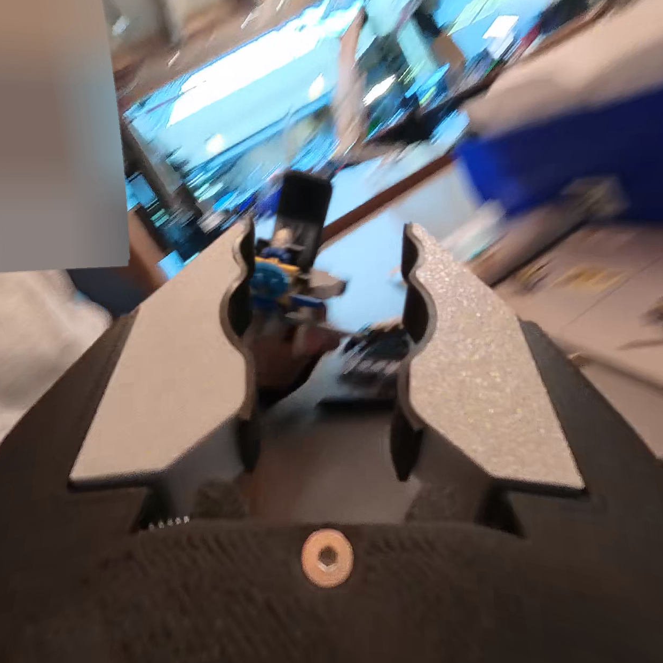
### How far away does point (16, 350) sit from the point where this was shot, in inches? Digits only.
11.3

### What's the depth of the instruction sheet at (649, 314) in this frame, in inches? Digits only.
9.3

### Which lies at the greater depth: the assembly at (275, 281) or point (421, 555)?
assembly at (275, 281)

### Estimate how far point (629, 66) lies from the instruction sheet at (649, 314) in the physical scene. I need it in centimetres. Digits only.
14.1

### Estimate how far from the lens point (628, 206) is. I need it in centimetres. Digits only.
30.1

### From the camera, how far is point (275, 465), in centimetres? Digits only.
31.8

